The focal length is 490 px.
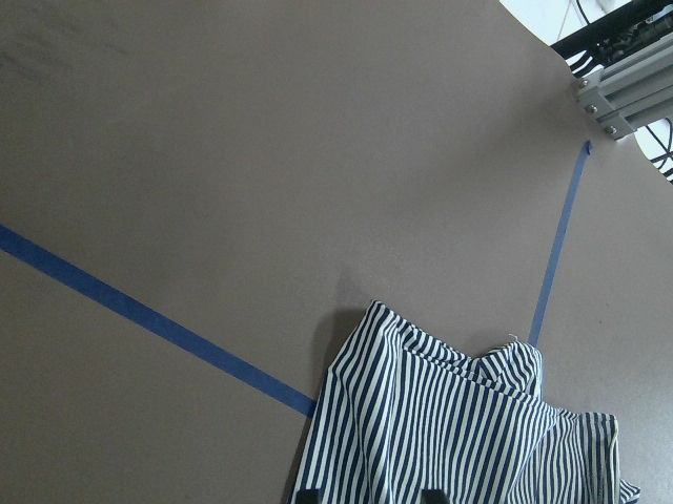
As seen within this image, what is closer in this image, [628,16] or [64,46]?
[64,46]

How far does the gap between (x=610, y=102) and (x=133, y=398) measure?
475mm

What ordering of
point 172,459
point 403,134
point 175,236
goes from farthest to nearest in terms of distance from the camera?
point 403,134 > point 175,236 > point 172,459

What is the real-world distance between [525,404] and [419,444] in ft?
0.299

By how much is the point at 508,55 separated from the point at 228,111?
0.282 metres

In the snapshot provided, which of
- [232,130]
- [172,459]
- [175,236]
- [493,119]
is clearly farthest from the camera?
[493,119]

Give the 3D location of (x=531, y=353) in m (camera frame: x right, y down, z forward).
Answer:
(0.150, 0.076, 0.378)

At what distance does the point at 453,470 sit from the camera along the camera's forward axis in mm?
324

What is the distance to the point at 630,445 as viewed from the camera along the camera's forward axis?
0.426m

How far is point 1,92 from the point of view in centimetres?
24.3

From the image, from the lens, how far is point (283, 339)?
0.289 metres

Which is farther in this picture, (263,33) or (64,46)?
(263,33)

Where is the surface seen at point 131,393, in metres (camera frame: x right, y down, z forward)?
(-0.102, 0.069, 0.244)

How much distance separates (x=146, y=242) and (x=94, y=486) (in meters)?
0.121

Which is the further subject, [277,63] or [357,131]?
[357,131]

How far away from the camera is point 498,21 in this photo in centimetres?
44.8

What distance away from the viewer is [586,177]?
0.467 meters

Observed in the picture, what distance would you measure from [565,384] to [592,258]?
123 mm

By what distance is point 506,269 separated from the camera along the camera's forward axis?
1.286 feet

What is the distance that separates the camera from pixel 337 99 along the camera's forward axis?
34.2 cm

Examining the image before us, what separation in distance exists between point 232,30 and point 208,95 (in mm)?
51

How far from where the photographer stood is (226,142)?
0.970ft

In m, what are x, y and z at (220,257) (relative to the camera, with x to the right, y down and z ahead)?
(-0.067, 0.002, 0.280)
